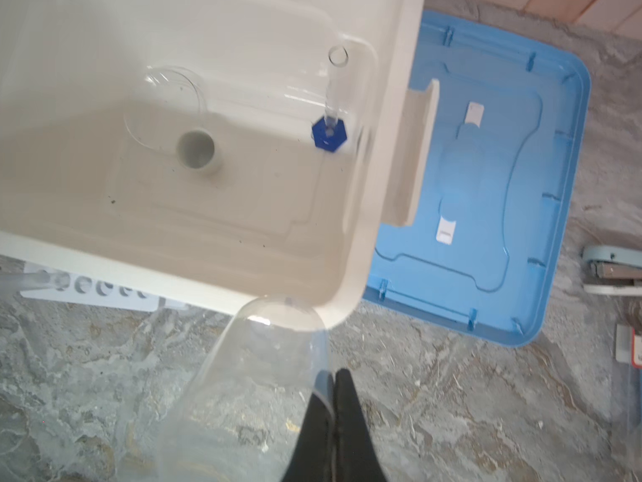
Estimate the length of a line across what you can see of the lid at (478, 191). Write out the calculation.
Real span ≈ 33.9 cm
Opposite edges: (450, 328), (512, 34)
Span in pixels = √((512 − 450)² + (328 − 34)²) = 300 px
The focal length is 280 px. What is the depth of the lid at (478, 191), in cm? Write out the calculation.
Distance = focal length × real span / span in pixels = 280 × 33.9 / 300 = 31.6 cm
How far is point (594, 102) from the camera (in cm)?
34.9
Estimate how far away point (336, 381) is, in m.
0.085
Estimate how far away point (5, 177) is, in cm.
23.9
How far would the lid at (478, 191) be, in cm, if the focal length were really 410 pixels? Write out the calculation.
Distance = focal length × real span / span in pixels = 410 × 33.9 / 300 = 46.3 cm
